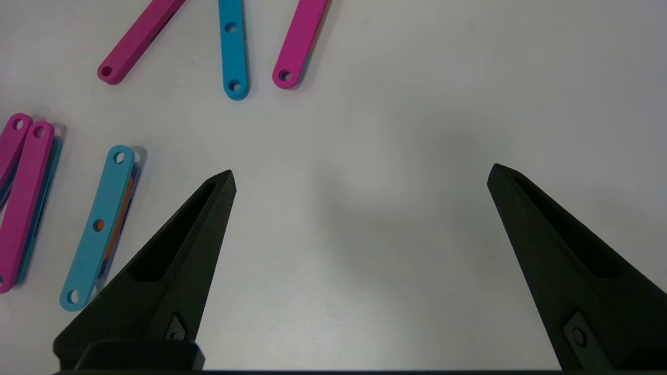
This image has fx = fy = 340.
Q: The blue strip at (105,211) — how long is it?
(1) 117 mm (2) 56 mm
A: 1
